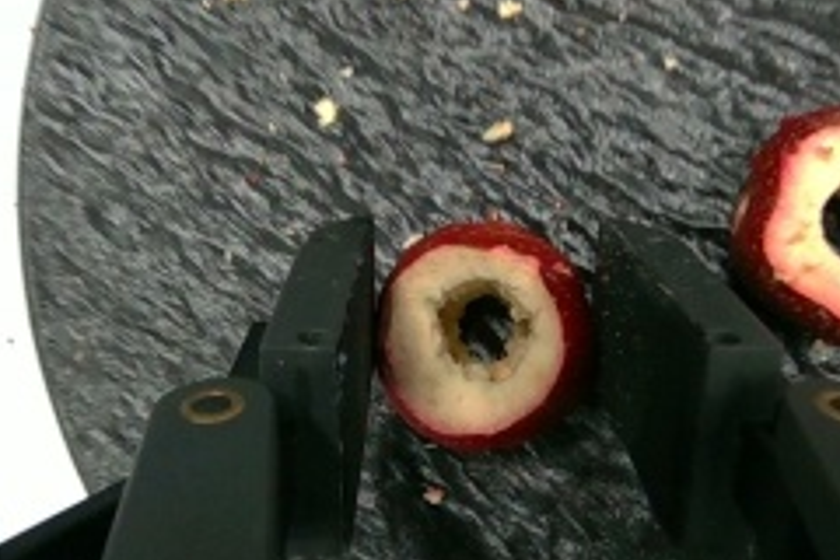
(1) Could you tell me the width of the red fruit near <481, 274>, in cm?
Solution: 2.4 cm
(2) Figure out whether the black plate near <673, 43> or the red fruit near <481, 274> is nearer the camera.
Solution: The red fruit
